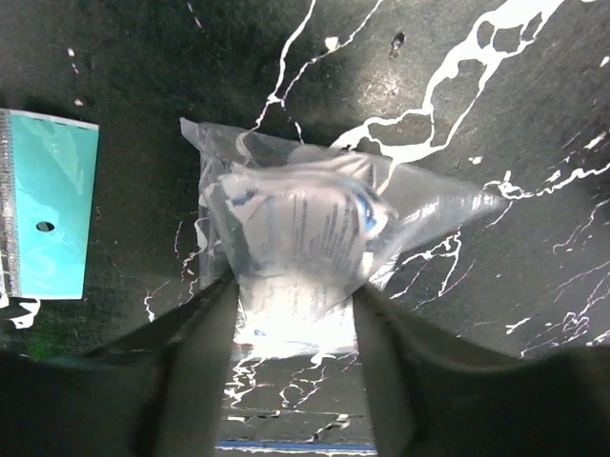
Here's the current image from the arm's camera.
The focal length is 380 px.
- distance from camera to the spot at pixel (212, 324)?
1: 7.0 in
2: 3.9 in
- 2
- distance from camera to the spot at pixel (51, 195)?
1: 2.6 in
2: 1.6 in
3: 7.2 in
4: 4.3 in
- 4
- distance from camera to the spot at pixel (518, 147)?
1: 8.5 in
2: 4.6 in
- 2
